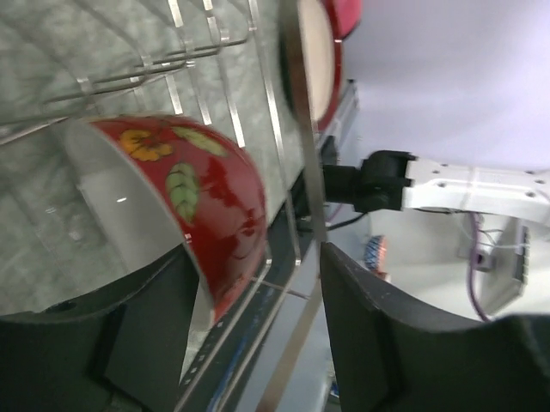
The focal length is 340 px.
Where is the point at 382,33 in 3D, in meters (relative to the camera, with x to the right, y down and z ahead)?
(0.209, -0.336, 0.639)

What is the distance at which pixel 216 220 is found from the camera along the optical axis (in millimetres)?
124

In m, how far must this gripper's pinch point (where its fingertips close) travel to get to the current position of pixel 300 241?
0.39

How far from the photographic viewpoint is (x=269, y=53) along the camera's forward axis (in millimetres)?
399

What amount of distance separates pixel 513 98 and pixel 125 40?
0.70 metres

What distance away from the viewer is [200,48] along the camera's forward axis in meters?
0.29

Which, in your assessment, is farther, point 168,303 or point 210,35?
point 210,35

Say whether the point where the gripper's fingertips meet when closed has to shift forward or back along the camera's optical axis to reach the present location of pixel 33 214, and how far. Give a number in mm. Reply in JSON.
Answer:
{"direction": "forward", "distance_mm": 39}

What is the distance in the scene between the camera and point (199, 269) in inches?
4.72

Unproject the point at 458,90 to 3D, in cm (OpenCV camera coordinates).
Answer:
(36.6, -23.4, 66.1)

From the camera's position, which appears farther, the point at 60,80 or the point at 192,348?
the point at 192,348

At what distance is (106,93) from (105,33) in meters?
0.04

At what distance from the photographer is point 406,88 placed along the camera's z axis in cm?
69.8

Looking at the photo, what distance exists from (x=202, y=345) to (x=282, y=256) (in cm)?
18.1

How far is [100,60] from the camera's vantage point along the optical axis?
0.21 m

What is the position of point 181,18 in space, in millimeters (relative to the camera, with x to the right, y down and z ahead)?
(-74, -152, 267)

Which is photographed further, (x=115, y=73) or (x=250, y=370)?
(x=250, y=370)

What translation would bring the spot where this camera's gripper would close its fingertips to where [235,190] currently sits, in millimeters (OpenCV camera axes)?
(-10, -25, -15)

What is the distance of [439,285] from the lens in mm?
1222

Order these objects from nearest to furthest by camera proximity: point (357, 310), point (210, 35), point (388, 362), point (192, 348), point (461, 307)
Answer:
1. point (388, 362)
2. point (357, 310)
3. point (210, 35)
4. point (192, 348)
5. point (461, 307)

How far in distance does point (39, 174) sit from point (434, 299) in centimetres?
138.1

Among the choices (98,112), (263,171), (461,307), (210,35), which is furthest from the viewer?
(461,307)

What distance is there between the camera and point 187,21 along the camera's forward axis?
0.907ft

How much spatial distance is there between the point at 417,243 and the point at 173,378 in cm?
112.4

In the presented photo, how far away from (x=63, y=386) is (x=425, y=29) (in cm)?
72.7

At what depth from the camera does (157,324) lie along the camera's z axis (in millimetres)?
95

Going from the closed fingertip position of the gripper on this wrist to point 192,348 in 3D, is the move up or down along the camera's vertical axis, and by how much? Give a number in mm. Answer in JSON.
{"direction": "down", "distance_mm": 119}
